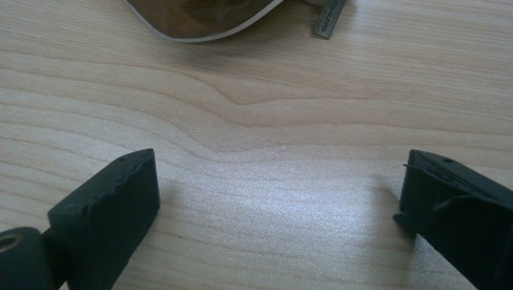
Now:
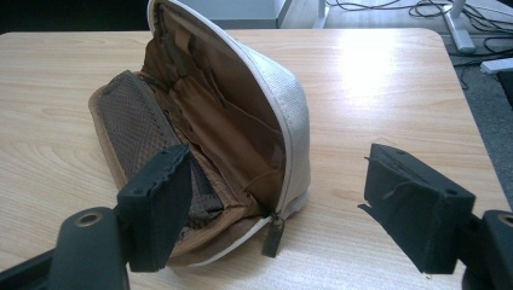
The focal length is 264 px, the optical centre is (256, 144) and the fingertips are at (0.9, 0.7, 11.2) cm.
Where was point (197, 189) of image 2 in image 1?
out of view
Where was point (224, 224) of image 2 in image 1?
out of view
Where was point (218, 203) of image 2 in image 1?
out of view
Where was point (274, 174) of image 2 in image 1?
out of view
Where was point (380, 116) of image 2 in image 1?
out of view
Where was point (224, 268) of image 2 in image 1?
[263, 50]
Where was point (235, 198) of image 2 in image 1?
out of view
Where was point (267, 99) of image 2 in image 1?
out of view
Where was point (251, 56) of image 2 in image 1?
out of view
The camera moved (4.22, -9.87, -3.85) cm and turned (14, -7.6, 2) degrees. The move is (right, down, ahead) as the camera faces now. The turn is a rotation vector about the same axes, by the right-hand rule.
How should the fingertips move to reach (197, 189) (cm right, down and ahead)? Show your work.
Same point in image 1: out of view, so can't triangulate
Estimated depth ≈ 15.7 cm
Right of the camera = (x − centre x) × depth ÷ focal length = (197 − 256) × 15.7 ÷ 264 = -3.5 cm
Down from the camera = (y − centre y) × depth ÷ focal length = (189 − 144) × 15.7 ÷ 264 = 2.7 cm
From the fingertips = (right, down, depth) − fingertips = (-3.5, 2.7, 15.7) − (0.9, 0.7, 11.2) = (-4.4, 2.0, 4.5) cm
Would closing now pinch that exact spot? no
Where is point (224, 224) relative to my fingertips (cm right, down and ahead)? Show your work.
Same point in image 1: out of view, so can't triangulate
Estimated depth ≈ 15.2 cm
Right of the camera = (x − centre x) × depth ÷ focal length = (224 − 256) × 15.2 ÷ 264 = -1.8 cm
Down from the camera = (y − centre y) × depth ÷ focal length = (224 − 144) × 15.2 ÷ 264 = 4.6 cm
From the fingertips = (right, down, depth) − fingertips = (-1.8, 4.6, 15.2) − (0.9, 0.7, 11.2) = (-2.7, 3.9, 4.0) cm
Would closing now pinch that exact spot? no
